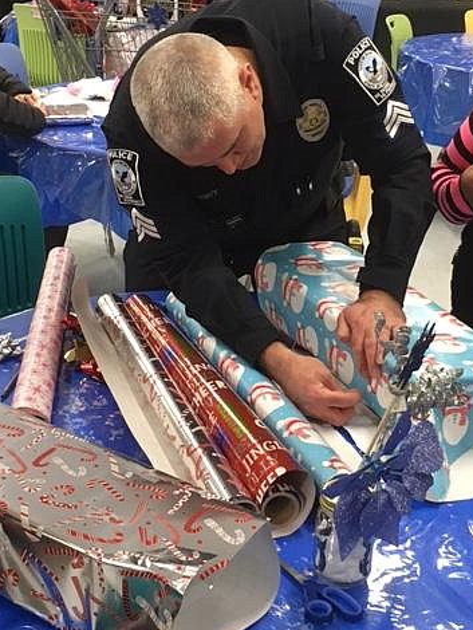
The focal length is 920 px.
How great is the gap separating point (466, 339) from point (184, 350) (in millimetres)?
442

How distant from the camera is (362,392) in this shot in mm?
1399

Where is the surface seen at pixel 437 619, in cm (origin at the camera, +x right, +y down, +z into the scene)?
(23, 35, 107)

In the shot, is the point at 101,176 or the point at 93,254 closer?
the point at 101,176

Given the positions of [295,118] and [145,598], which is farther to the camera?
[295,118]

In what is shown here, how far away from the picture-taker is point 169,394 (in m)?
1.37

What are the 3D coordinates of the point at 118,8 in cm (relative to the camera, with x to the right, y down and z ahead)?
(-40, -105, 309)

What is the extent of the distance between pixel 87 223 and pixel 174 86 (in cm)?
290

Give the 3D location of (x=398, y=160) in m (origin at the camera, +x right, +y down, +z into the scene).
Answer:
(0.31, -0.30, 1.74)

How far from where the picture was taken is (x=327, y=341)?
1.47 metres

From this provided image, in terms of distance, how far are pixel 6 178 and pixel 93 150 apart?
489 mm

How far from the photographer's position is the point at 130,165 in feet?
5.28

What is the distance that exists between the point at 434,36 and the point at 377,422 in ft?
12.2

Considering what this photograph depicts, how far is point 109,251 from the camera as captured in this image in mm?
3885

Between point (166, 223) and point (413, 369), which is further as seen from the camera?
point (166, 223)

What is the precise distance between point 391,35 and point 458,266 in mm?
3143

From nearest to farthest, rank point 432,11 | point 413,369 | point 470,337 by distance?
point 413,369 → point 470,337 → point 432,11

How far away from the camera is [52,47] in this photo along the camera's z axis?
333 centimetres

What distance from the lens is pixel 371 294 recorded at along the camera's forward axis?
1464mm

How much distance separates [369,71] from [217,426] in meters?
0.79

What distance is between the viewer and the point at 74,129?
2.86 meters

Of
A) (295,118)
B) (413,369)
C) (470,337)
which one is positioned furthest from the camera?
(295,118)

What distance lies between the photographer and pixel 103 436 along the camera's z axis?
1.37 metres
